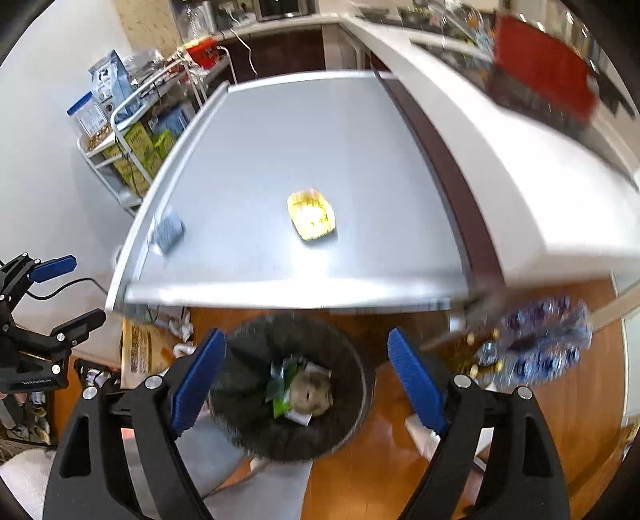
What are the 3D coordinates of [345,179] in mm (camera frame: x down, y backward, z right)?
(-103, -266, 43)

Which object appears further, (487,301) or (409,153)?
(409,153)

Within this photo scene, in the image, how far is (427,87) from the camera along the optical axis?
17.6 cm

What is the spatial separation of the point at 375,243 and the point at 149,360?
0.847 metres

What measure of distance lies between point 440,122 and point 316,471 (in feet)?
3.280

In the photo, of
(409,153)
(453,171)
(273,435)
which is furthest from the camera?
(273,435)

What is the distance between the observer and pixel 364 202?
0.247 m

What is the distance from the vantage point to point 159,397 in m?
0.063

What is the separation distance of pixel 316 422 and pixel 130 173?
84.8cm

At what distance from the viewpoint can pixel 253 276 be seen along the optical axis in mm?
223

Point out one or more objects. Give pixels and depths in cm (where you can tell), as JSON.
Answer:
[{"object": "brown pulp cup carrier", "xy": [314, 394], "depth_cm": 51.3}, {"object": "bottle pack", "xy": [544, 344]}, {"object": "bin", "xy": [248, 340], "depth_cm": 45.4}, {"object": "table", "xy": [280, 139], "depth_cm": 32.1}, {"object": "yellow-lidded tub", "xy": [312, 213], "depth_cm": 22.8}, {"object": "green packet", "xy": [282, 400], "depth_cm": 51.9}]

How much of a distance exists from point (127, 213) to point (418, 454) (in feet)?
4.481

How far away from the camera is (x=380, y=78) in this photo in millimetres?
408

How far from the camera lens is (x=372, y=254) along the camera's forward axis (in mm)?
218

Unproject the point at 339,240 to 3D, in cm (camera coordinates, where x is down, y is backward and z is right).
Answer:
(-2.7, -22.9, 2.9)

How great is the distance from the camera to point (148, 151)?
560 mm

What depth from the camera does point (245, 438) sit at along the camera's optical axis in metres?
0.350
